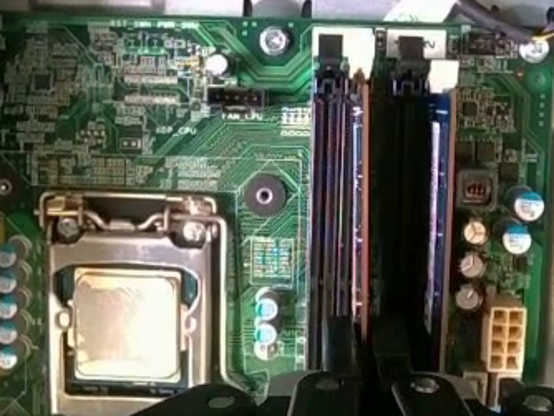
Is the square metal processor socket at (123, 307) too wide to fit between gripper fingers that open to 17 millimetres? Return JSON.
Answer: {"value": true}
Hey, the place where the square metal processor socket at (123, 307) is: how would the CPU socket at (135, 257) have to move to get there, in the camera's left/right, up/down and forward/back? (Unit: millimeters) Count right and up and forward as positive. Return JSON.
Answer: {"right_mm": -4, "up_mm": -14, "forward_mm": 1}
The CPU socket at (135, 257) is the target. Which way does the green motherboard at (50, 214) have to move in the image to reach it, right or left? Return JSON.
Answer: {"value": "right"}
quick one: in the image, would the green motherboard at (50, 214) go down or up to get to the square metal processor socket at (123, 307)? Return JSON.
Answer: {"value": "down"}
